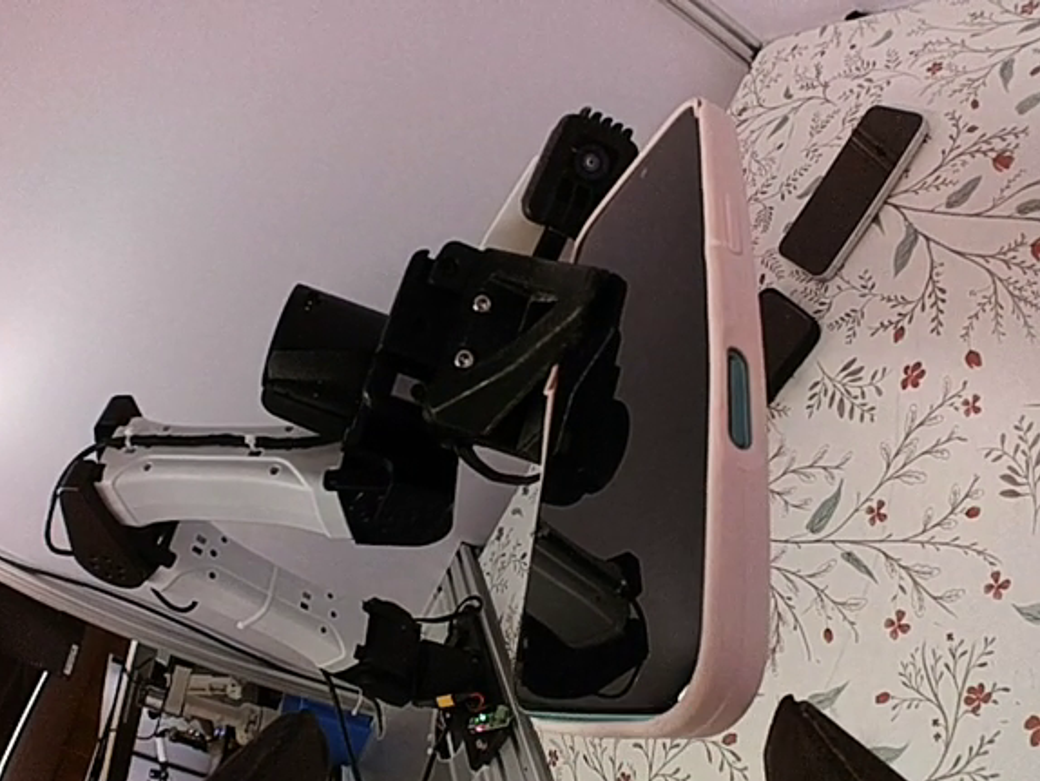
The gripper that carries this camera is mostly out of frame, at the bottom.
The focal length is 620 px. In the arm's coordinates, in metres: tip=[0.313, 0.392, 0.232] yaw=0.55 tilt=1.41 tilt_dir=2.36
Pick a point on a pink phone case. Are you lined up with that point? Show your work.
Pink phone case: at (720, 693)
Going straight down, the gripper lands at: (1000, 777)
Gap right in the picture ≈ 0.031 m, after correcting for the viewing angle (in raw pixels, the point is left of the landing spot)
Gap up in the picture ≈ 0.000 m
Picture right, in the arm's axes = (cos(yaw), sin(yaw)) = (cos(0.55), sin(0.55)) = (0.853, 0.523)
Picture up, in the arm's axes = (-sin(yaw), cos(yaw)) = (-0.523, 0.853)
Move = gap right × picture right + gap up × picture up = 0.031 × (0.853, 0.523) + 0.000 × (-0.523, 0.853) = (0.026, 0.016) m
Target = tip + move = (0.313, 0.392) + (0.026, 0.016) = (0.339, 0.408) m
Length of the move = √(0.026² + 0.016²) = 0.031 m
Lined up (within 0.02 m)? 0.031 ≥ 0.02, so no
